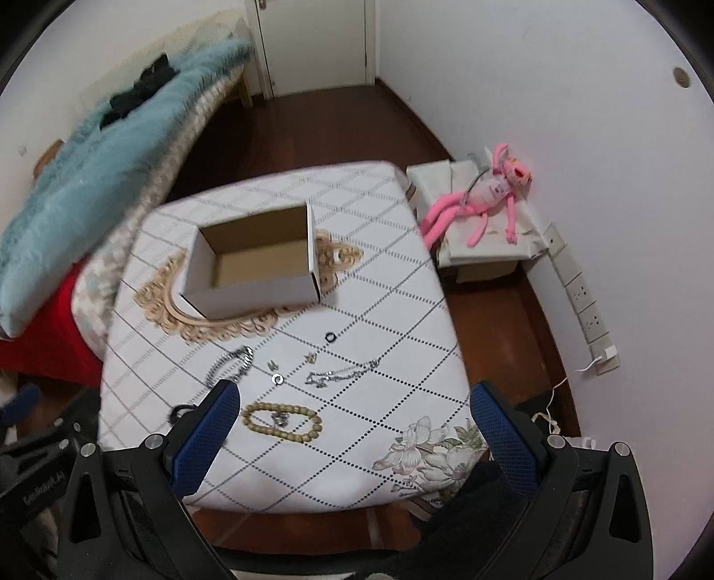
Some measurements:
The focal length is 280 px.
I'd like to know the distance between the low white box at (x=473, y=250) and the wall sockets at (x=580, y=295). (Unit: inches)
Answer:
The distance is about 13.4 inches.
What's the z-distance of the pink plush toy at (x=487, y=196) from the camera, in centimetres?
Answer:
Around 72.9 centimetres.
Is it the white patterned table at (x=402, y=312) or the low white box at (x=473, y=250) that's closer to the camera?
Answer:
The white patterned table, it seems.
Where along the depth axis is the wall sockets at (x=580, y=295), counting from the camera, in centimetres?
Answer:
Maybe 55.7 centimetres.
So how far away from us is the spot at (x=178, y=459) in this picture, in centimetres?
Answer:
5.9 centimetres or so.
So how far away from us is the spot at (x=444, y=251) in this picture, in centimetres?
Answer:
Looks like 71.8 centimetres.
